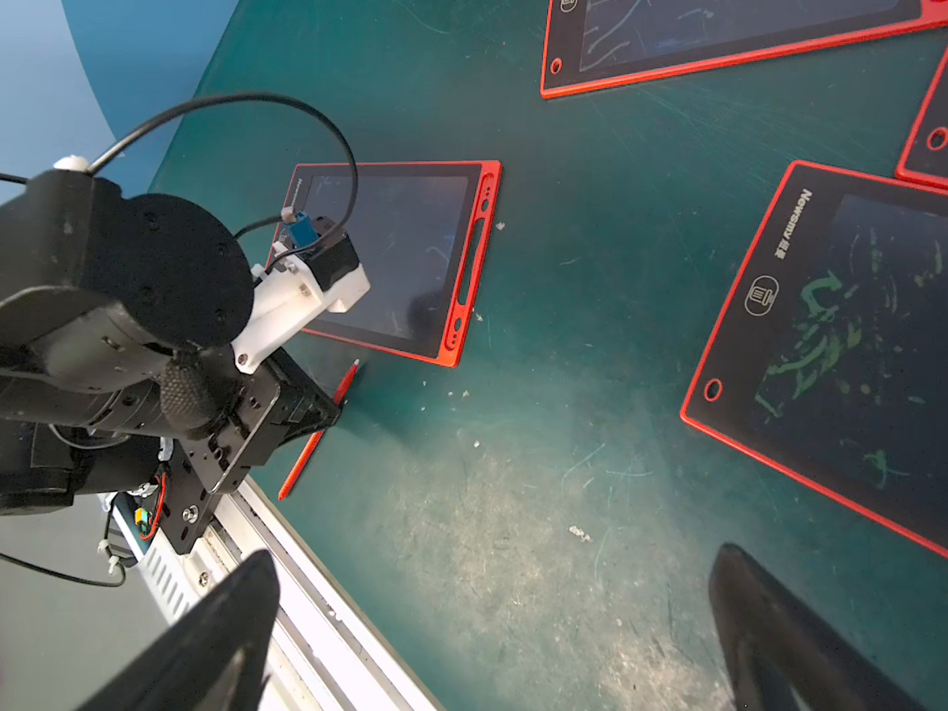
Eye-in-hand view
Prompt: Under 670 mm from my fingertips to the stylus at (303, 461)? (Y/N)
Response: Y

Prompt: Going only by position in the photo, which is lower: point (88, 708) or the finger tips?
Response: point (88, 708)

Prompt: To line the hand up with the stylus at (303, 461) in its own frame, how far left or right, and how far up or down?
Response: left by 147 mm / down by 158 mm

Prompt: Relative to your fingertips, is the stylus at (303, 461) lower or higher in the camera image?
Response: higher

